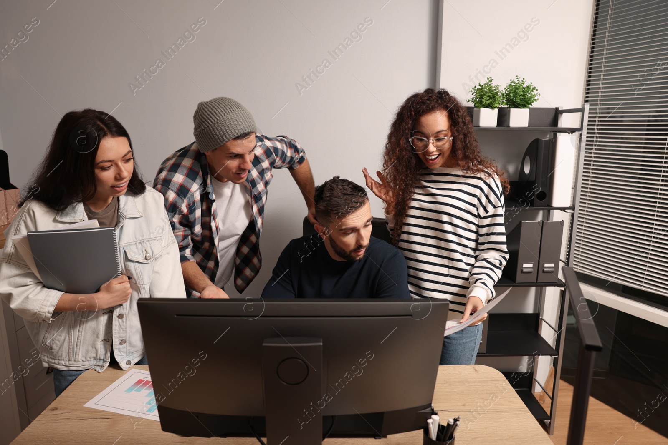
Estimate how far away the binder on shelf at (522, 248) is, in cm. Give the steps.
Edges: (525, 221), (519, 282)
Actual span across the view ≈ 32.4 cm
Span in the image = sqrt((525 - 519)^2 + (282 - 221)^2) = 61 px
Focal length ≈ 440 px
Depth = focal length * actual span / span in the image = 440 * 32.4 / 61 = 233.7 cm
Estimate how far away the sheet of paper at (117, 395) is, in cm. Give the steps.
Edges: (83, 405), (159, 420)
Actual span across the view ≈ 21.7 cm
Span in the image = sqrt((159 - 83)^2 + (420 - 405)^2) = 77 px
Depth = focal length * actual span / span in the image = 440 * 21.7 / 77 = 124.0 cm
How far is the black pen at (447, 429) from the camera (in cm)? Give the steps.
Edges: (452, 418), (444, 441)
Actual span across the view ≈ 5.3 cm
Span in the image = sqrt((452 - 444)^2 + (441 - 418)^2) = 24 px
Depth = focal length * actual span / span in the image = 440 * 5.3 / 24 = 97.2 cm
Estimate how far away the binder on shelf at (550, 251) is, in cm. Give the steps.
Edges: (553, 221), (547, 282)
Actual span across the view ≈ 32.1 cm
Span in the image = sqrt((553 - 547)^2 + (282 - 221)^2) = 61 px
Depth = focal length * actual span / span in the image = 440 * 32.1 / 61 = 231.5 cm
